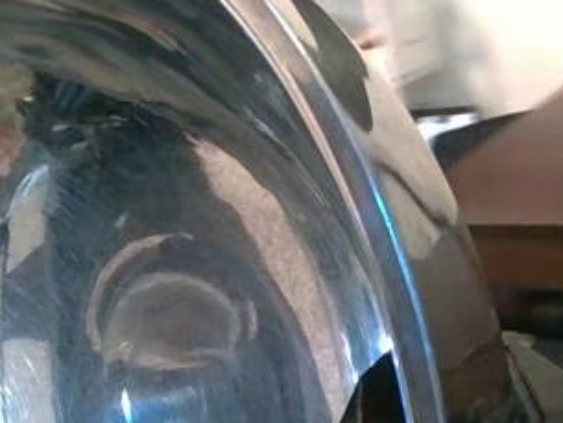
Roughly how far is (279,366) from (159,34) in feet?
0.170

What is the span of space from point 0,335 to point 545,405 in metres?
0.115

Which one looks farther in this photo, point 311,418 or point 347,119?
point 311,418

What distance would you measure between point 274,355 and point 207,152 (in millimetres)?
34

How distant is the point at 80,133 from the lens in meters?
0.139

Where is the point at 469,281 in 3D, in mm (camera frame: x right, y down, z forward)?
(19, 7, 75)

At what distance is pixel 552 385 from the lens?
0.079m

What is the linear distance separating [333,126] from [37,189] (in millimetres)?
94

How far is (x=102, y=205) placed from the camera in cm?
13.8

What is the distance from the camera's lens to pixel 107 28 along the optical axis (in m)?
0.118

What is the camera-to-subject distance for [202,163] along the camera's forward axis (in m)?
0.123

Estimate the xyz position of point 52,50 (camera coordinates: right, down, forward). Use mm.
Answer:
(-37, -26, 131)

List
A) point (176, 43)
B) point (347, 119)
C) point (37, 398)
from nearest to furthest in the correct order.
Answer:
point (347, 119) → point (176, 43) → point (37, 398)

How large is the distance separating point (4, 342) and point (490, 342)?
0.111 metres

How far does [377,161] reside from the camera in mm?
68

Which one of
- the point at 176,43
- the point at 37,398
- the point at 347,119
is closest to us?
the point at 347,119

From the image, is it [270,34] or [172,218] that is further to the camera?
[172,218]

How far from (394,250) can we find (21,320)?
10.6 centimetres

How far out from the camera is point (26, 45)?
13.4 centimetres

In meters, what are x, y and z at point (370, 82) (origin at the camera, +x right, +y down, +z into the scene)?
(0.009, -0.013, 0.078)

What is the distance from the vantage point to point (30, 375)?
15.1 cm

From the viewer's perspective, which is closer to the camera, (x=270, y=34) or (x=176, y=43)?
(x=270, y=34)

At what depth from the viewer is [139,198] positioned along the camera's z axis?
13.3 centimetres
